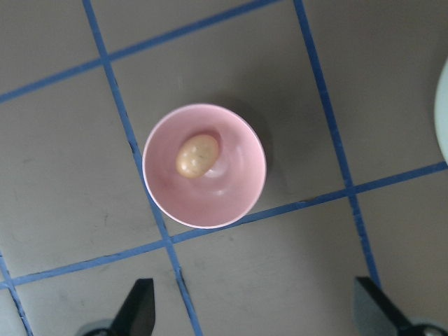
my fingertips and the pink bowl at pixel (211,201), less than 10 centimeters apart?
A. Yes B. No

B

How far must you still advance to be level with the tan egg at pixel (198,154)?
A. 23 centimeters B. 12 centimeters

A

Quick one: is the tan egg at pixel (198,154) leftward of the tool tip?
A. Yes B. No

A

